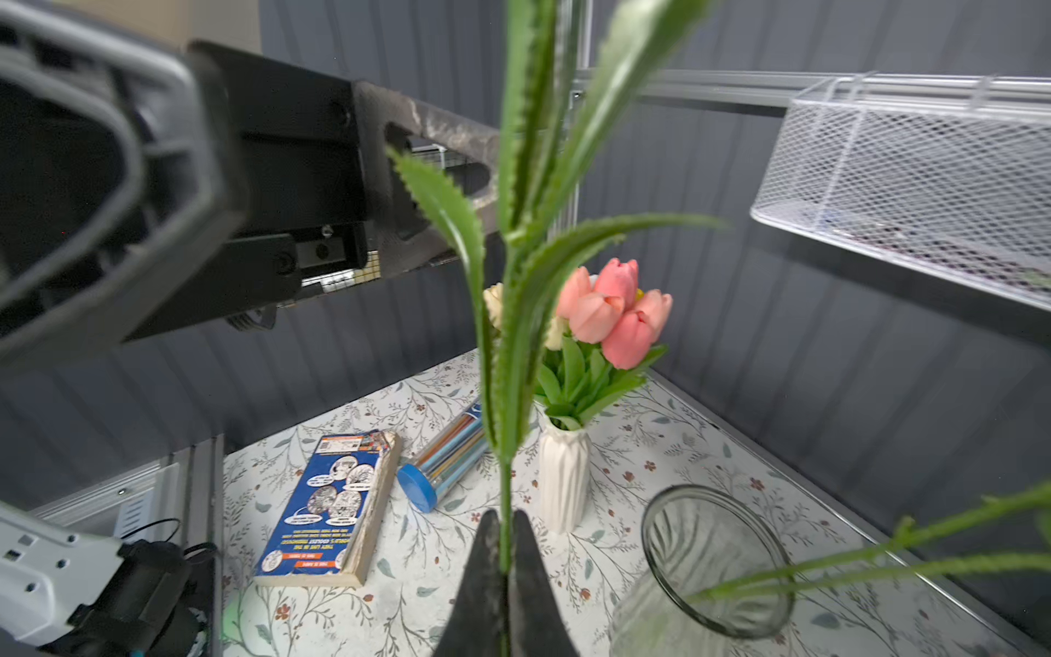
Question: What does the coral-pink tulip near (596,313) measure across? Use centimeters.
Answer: Approx. 3.2 cm

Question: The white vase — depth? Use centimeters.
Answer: Approx. 42.8 cm

